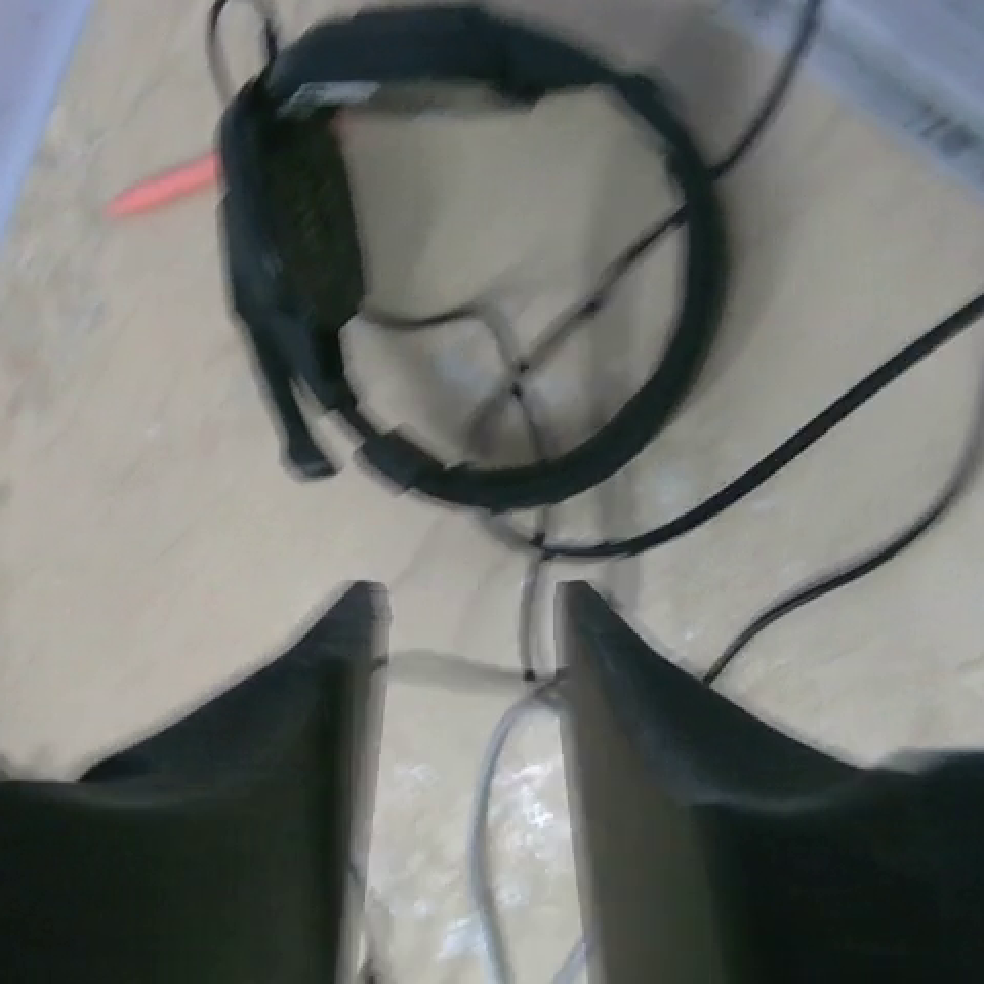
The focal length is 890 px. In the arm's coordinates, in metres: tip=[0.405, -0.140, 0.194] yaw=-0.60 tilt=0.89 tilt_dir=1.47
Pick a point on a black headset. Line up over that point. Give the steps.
Black headset: pixel (382, 52)
Spot straight below the gripper: (745, 485)
Gap right in the picture ≈ -0.096 m
Gap up in the picture ≈ 0.135 m
Picture right, in the arm's axes = (cos(yaw), sin(yaw)) = (cos(-0.60), sin(-0.60)) = (0.825, -0.565)
Picture up, in the arm's axes = (-sin(yaw), cos(yaw)) = (0.565, 0.825)
Move = gap right × picture right + gap up × picture up = -0.096 × (0.825, -0.565) + 0.135 × (0.565, 0.825) = (-0.003, 0.166) m
New position = tip + move = (0.405, -0.140) + (-0.003, 0.166) = (0.402, 0.026) m
Length of the move = √((-0.003)² + 0.166²) = 0.166 m
Already lined up (within 0.02 m)? 0.166 ≥ 0.02, so no
